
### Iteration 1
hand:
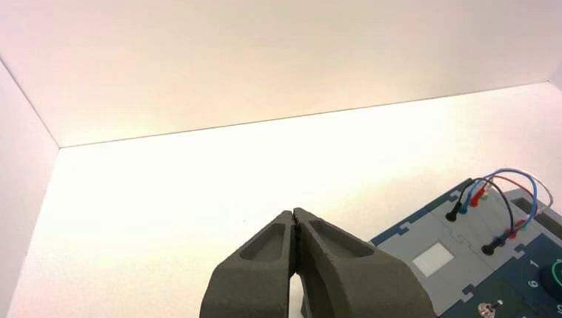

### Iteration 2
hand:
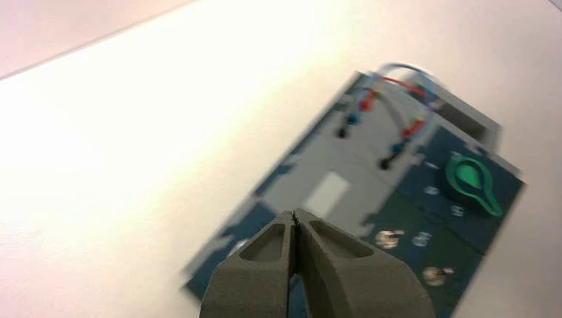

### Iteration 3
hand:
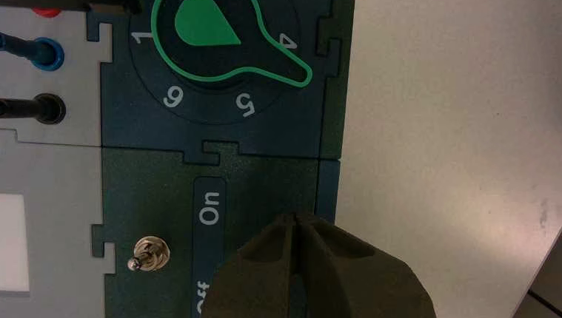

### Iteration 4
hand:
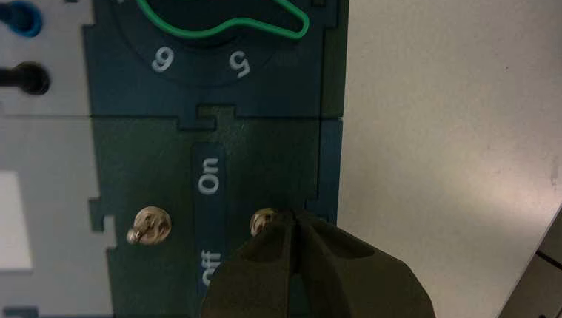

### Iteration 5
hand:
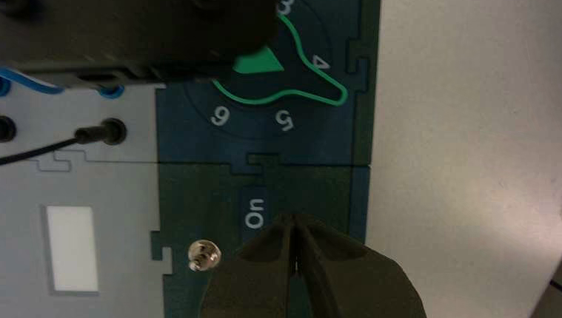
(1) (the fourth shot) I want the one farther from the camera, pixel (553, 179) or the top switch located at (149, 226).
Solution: pixel (553, 179)
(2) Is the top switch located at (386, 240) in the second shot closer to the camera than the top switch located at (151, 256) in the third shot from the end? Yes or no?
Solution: no
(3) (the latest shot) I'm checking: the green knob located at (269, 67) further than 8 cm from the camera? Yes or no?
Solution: yes
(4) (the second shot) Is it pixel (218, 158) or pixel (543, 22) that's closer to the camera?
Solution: pixel (218, 158)
